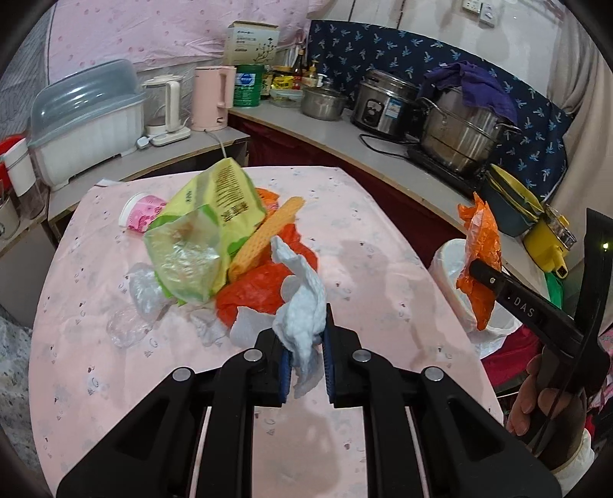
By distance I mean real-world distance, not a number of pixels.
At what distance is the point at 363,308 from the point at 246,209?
0.659 ft

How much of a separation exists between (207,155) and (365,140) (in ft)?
1.715

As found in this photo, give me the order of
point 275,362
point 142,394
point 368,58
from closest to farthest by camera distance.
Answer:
1. point 275,362
2. point 142,394
3. point 368,58

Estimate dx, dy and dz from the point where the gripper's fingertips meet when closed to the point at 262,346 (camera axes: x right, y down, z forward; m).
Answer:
(-0.017, 0.002, -0.047)

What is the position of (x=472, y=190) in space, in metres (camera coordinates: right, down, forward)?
(0.506, -0.177, 0.579)

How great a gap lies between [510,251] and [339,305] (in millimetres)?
544

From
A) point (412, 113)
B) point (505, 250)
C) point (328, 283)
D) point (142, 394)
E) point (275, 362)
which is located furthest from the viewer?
point (412, 113)

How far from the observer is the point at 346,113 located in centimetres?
100.6

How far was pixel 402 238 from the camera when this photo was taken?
1.395ft

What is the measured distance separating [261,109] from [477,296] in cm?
92.4

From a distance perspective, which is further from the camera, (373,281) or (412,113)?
(412,113)

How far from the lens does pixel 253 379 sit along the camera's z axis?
68mm

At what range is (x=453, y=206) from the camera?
1.764 ft

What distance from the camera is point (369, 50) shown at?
31.77 inches

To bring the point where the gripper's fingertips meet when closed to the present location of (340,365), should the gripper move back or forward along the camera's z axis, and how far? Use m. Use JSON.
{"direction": "back", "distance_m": 0.056}

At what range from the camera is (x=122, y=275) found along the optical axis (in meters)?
0.261

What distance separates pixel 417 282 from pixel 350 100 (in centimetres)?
112.4

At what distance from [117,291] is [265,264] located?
8.73 inches

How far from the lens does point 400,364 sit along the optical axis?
25.3 cm

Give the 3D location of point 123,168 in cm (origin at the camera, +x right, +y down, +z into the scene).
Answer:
(-50.5, -22.0, 47.6)

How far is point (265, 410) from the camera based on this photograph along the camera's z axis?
0.640ft

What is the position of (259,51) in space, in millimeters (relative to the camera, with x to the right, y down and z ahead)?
(-186, -758, 657)

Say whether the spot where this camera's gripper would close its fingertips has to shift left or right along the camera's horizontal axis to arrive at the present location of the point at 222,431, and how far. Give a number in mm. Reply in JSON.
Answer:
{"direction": "left", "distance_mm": 20}

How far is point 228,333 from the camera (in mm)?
246

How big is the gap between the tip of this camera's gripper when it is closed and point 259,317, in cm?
3.2

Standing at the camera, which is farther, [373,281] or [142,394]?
[373,281]

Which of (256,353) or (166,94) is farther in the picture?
(166,94)
